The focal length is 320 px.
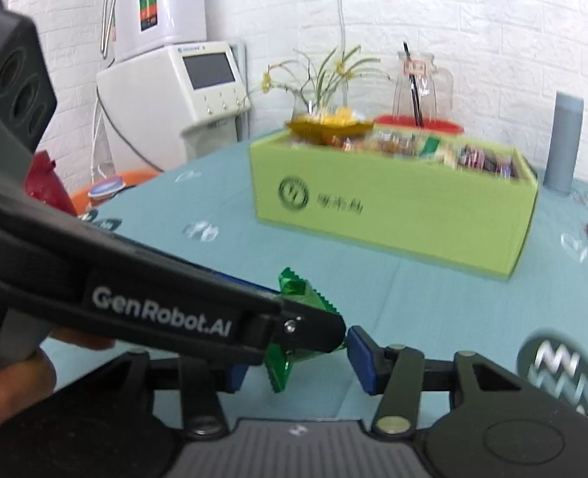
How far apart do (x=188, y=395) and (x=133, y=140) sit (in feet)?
3.15

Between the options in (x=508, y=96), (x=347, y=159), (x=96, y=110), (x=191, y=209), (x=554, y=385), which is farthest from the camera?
(x=96, y=110)

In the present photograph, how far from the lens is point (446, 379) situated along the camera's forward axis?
85 millimetres

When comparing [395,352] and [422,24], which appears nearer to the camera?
[395,352]

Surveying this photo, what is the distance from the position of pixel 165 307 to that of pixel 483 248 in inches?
10.47

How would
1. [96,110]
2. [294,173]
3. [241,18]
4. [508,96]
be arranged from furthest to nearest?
[96,110]
[241,18]
[508,96]
[294,173]

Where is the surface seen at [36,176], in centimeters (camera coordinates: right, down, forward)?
(-50.2, -12.8, 46.5)

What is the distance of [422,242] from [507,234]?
8.0 cm

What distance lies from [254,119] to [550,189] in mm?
781

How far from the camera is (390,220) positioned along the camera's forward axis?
28.3cm

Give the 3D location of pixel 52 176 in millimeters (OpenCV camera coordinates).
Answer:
(-486, -131, 500)

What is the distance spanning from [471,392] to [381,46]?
0.76 meters

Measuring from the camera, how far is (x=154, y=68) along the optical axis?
67.2cm

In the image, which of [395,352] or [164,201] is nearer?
[395,352]

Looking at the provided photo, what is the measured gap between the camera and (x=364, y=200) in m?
0.29

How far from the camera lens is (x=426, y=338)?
20.0cm

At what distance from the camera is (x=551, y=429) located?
38 mm

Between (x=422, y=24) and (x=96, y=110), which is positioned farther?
(x=96, y=110)

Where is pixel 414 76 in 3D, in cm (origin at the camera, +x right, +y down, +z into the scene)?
(23.8, -32.9, 55.0)

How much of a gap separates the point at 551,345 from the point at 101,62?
1311 mm

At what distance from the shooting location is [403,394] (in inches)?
2.65

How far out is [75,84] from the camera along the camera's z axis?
2.631 ft

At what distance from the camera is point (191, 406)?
0.06m
